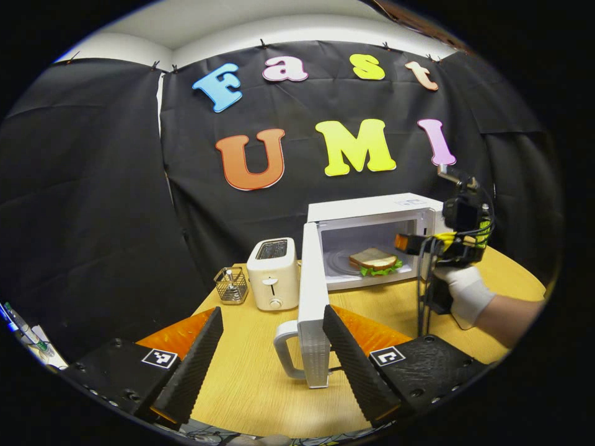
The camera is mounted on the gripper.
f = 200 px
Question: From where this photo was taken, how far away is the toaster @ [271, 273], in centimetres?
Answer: about 42.8 centimetres

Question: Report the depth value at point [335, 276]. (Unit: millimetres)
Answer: about 543 millimetres

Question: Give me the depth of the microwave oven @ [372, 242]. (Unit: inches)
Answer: about 26.0 inches

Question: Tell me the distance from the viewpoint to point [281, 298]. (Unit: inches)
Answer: about 17.6 inches

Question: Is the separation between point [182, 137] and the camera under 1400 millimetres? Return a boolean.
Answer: true

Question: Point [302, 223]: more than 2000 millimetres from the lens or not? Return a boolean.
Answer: false

